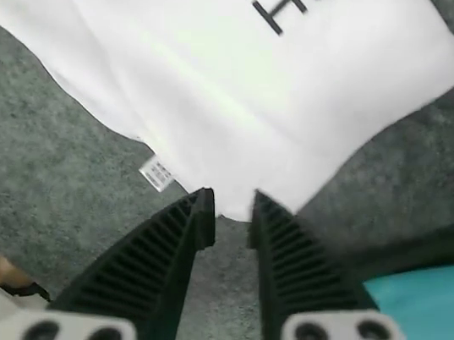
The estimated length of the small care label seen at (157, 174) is 0.7 inches.
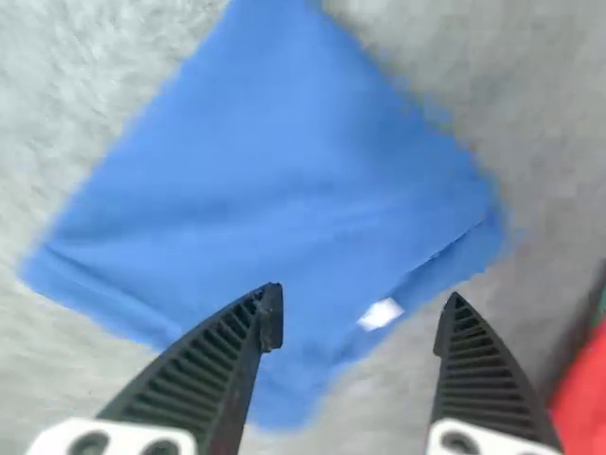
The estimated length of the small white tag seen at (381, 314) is 0.8 inches.
